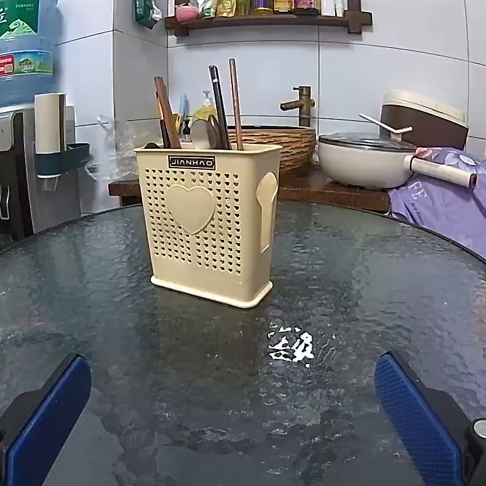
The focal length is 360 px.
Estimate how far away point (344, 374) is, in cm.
25.9
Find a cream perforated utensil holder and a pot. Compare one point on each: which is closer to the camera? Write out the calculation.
Cream perforated utensil holder: pixel (210, 203), depth ≈ 33.0 cm
Pot: pixel (370, 161), depth ≈ 82.1 cm
Comparison: 33.0 < 82.1
Closer: cream perforated utensil holder
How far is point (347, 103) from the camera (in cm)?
117.8
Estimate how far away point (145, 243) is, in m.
0.540
